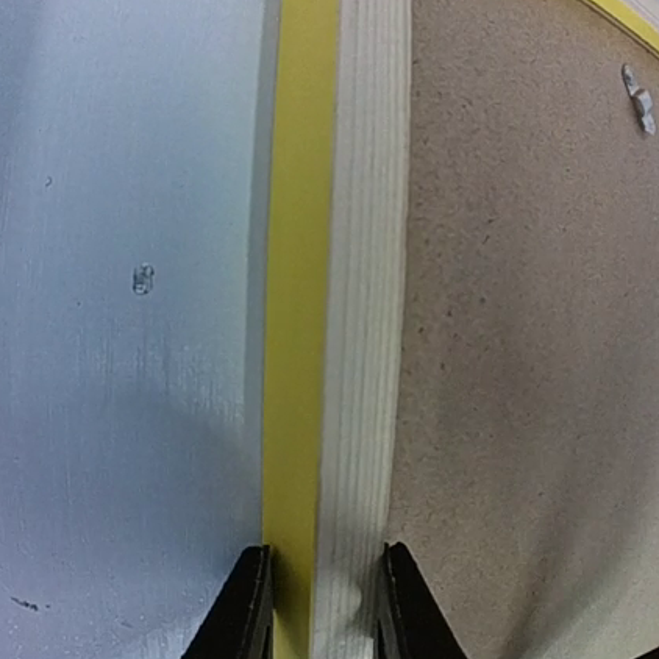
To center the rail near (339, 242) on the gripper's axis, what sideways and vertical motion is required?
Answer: 0.003 m to the right, then 0.060 m up
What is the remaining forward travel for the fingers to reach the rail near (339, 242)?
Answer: 0.014 m
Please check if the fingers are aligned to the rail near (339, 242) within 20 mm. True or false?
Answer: false
